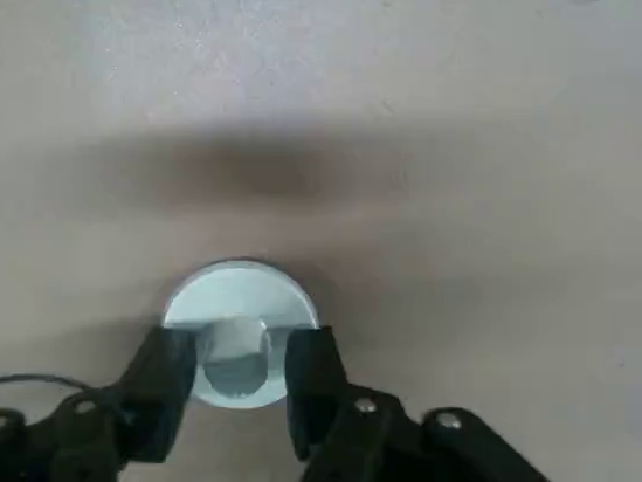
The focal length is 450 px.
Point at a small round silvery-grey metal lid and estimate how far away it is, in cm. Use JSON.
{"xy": [242, 305], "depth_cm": 16.7}
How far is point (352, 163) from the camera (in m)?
0.167
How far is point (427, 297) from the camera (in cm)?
17.8
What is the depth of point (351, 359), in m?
0.184
